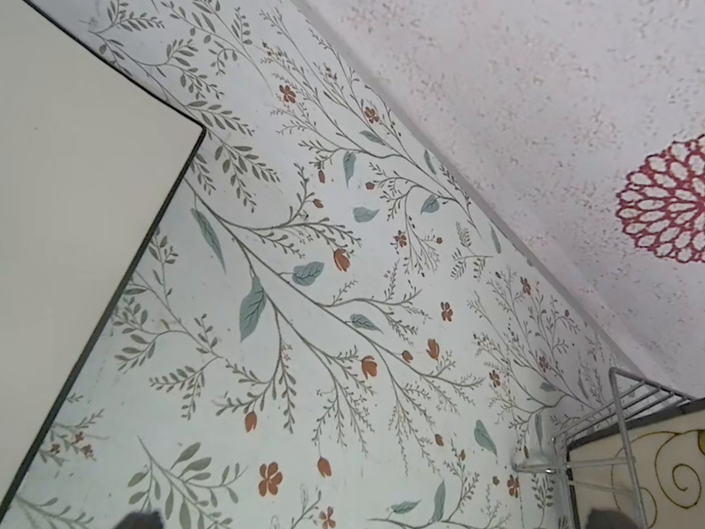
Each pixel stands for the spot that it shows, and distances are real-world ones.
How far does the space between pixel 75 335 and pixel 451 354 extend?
0.29 metres

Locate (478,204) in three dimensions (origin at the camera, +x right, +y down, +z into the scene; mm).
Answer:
(133, -61, 577)

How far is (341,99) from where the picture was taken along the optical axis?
46.7 centimetres

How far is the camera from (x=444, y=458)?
16.51 inches

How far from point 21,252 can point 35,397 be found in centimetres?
6.7

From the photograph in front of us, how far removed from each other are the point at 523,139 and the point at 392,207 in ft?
0.60

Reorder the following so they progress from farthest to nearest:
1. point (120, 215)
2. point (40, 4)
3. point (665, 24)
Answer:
1. point (665, 24)
2. point (40, 4)
3. point (120, 215)

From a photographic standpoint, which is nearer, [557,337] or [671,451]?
[671,451]

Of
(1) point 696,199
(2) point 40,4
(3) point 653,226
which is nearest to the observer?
(2) point 40,4

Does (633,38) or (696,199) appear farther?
(696,199)

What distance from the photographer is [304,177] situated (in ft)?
1.34

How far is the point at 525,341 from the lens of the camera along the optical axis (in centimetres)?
54.4

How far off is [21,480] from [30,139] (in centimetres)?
14.9

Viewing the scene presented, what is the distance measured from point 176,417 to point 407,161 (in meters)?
0.30

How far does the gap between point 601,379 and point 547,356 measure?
110mm

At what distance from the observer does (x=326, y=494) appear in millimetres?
343

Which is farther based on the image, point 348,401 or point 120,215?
point 348,401

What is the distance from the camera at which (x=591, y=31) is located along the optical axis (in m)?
0.46

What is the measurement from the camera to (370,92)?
0.50 meters

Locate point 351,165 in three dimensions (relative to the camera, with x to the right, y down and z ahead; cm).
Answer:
(-0.1, -7.7, 44.9)

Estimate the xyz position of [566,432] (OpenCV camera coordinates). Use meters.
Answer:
(0.209, 0.153, 0.544)

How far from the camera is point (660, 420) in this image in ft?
1.28

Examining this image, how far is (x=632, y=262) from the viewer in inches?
25.16
